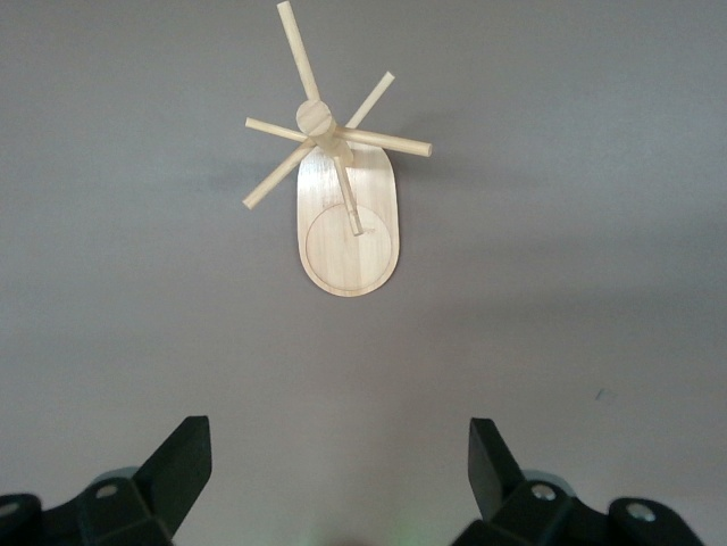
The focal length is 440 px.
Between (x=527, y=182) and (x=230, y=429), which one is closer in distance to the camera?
(x=527, y=182)

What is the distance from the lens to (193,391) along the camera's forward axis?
0.652m

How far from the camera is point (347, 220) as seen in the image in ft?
1.957

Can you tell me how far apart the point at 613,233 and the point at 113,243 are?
69.8 cm

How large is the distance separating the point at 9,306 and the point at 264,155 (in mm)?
436

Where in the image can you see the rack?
(347, 216)

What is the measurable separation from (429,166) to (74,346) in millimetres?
576

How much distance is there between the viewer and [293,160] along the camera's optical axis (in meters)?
0.356

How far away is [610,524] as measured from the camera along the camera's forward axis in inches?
3.86

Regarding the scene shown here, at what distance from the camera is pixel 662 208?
59.4 cm

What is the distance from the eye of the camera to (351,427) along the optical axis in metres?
0.657

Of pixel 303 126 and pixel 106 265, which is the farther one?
pixel 106 265

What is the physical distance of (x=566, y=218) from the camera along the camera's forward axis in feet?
1.966

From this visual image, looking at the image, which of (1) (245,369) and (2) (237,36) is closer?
(2) (237,36)

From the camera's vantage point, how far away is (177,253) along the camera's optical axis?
0.618m

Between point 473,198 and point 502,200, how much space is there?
4.0cm

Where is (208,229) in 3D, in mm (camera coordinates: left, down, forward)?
(221, -68, 611)

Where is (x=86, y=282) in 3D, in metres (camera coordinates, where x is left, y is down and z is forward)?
(0.402, 0.007, 0.627)
